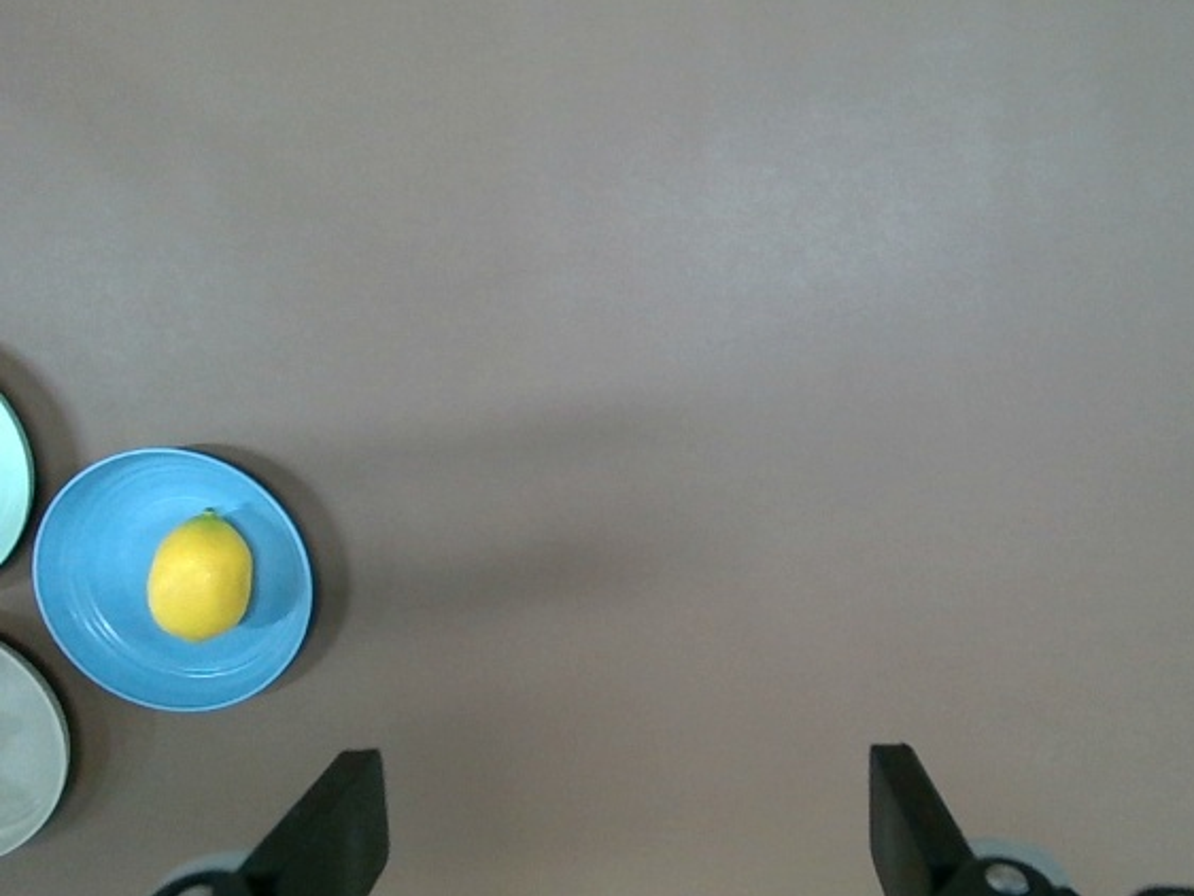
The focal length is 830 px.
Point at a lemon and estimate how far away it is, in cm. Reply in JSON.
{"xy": [200, 565], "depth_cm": 54.8}
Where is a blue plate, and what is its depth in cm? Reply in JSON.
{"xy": [111, 517], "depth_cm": 58.6}
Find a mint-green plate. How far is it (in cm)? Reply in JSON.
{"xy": [15, 459], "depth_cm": 57.0}
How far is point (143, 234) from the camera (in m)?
0.568
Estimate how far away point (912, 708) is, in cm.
63.3
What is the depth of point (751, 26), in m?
0.549
